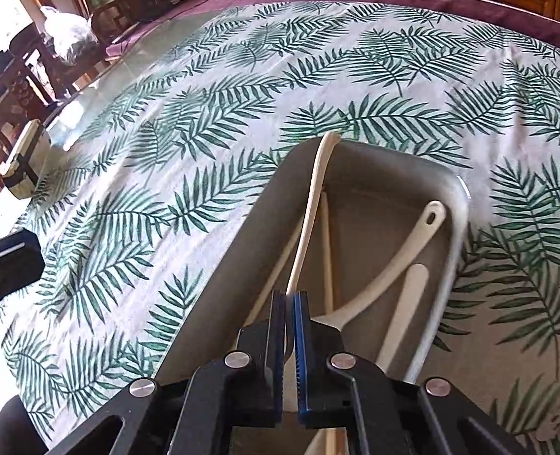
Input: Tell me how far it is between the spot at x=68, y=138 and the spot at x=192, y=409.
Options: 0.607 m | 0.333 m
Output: 0.607 m
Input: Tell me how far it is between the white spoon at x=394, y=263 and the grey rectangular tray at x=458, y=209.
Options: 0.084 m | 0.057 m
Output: 0.057 m
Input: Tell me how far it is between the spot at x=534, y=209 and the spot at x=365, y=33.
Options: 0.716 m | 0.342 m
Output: 0.342 m
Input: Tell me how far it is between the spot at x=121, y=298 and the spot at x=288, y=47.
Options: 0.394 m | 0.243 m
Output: 0.394 m
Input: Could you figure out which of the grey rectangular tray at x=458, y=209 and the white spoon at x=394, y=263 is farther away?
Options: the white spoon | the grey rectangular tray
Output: the white spoon
